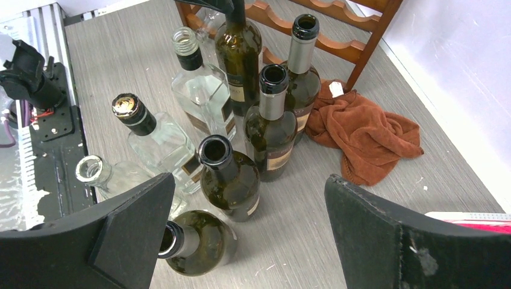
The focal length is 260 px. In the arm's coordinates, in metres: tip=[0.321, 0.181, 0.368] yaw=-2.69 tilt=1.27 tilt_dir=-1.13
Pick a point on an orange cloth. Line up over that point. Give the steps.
Orange cloth: at (375, 135)
Where the gripper would land: (247, 232)
Offset right in the image ≈ 0.233 m
Offset up in the image ≈ 0.160 m
Image right, in the arm's axes = (cos(yaw), sin(yaw)) = (cos(-2.69), sin(-2.69)) = (-0.900, -0.436)
Image up, in the arm's axes = (-sin(yaw), cos(yaw)) = (0.436, -0.900)
Move = offset right × image right + offset up × image up = 0.233 × (-0.900, -0.436) + 0.160 × (0.436, -0.900) = (-0.140, -0.246) m
New position = tip + move = (0.321, 0.181) + (-0.140, -0.246) = (0.181, -0.065) m
Length of the move = √((-0.140)² + (-0.246)²) = 0.283 m
Lined up already (within 0.02 m)? 0.283 ≥ 0.02, so no
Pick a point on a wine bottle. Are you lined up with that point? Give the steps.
Wine bottle: at (210, 251)
Where the gripper would land: (247, 232)
Offset right in the image ≈ -0.041 m
Offset up in the image ≈ -0.036 m
Image right, in the arm's axes = (cos(yaw), sin(yaw)) = (cos(-2.69), sin(-2.69)) = (-0.900, -0.436)
Image up, in the arm's axes = (-sin(yaw), cos(yaw)) = (0.436, -0.900)
Move = offset right × image right + offset up × image up = -0.041 × (-0.900, -0.436) + (-0.036) × (0.436, -0.900) = (0.021, 0.050) m
New position = tip + move = (0.321, 0.181) + (0.021, 0.050) = (0.342, 0.231) m
Length of the move = √(0.021² + 0.050²) = 0.054 m
Lined up (within 0.02 m)? 0.054 ≥ 0.02, so no
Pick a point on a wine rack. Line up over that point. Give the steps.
Wine rack: at (355, 51)
Where the gripper would land: (247, 232)
Offset right in the image ≈ 0.184 m
Offset up in the image ≈ 0.279 m
Image right, in the arm's axes = (cos(yaw), sin(yaw)) = (cos(-2.69), sin(-2.69)) = (-0.900, -0.436)
Image up, in the arm's axes = (-sin(yaw), cos(yaw)) = (0.436, -0.900)
Move = offset right × image right + offset up × image up = 0.184 × (-0.900, -0.436) + 0.279 × (0.436, -0.900) = (-0.044, -0.331) m
New position = tip + move = (0.321, 0.181) + (-0.044, -0.331) = (0.277, -0.150) m
Length of the move = √((-0.044)² + (-0.331)²) = 0.334 m
Lined up already (within 0.02 m)? 0.334 ≥ 0.02, so no
